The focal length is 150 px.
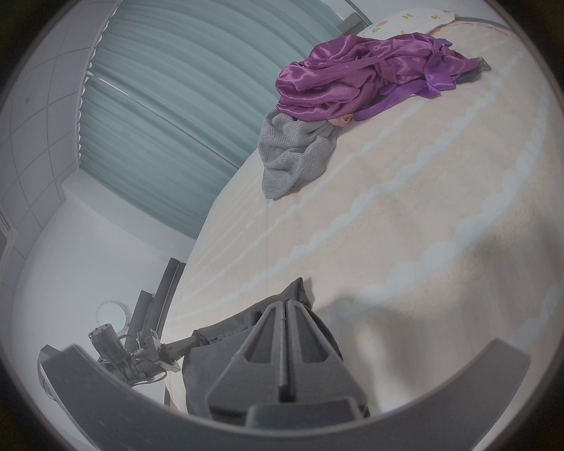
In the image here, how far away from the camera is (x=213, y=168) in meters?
1.525

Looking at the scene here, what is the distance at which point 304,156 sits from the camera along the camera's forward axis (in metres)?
0.200

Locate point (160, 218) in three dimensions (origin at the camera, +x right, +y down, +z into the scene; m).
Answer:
(-1.949, -0.124, 2.047)

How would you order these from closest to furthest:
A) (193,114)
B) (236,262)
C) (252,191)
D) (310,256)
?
1. (310,256)
2. (236,262)
3. (252,191)
4. (193,114)

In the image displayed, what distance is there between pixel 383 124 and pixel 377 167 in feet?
0.280

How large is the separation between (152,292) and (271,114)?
262.0 centimetres

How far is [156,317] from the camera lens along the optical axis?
1459 millimetres

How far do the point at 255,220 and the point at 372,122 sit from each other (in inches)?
10.94

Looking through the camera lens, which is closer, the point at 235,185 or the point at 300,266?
the point at 300,266

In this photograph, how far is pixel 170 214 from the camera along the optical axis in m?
2.005

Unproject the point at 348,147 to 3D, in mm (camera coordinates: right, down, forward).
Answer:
(97, -113, 196)

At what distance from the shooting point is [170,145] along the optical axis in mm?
1284

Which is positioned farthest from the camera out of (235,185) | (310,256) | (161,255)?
(161,255)

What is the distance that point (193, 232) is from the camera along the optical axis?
7.563 feet

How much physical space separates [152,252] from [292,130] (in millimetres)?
2718

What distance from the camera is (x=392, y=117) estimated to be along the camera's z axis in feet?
0.492

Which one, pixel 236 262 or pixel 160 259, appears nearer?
pixel 236 262

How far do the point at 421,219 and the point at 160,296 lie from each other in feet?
8.437

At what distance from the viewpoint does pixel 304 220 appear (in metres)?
0.194

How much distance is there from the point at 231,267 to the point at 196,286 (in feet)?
0.922

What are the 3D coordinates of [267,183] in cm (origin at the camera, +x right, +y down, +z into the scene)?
(-2.8, -8.4, 30.0)

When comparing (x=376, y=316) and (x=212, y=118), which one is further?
(x=212, y=118)

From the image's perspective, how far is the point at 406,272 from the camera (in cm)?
8.1
